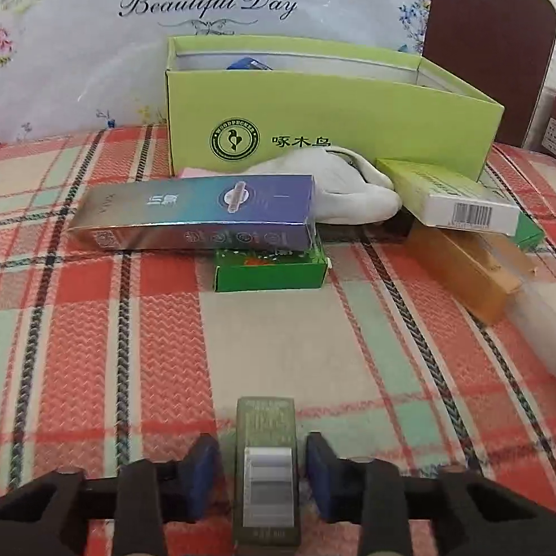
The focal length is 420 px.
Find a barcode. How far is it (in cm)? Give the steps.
Position in the image: (268, 504)
Endpoints: (244, 487), (293, 487)
Apparent size = 293 − 244 = 49 px
True size ≈ 1.6 cm
Depth = focal length × true size ÷ apparent size = 420 × 1.6 ÷ 49 = 13.7 cm
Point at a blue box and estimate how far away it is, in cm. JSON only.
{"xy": [227, 212], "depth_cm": 20.9}
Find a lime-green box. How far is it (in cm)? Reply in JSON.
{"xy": [378, 102], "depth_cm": 26.6}
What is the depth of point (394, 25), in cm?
34.2
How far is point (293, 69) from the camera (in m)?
0.369
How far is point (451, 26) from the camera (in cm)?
34.4
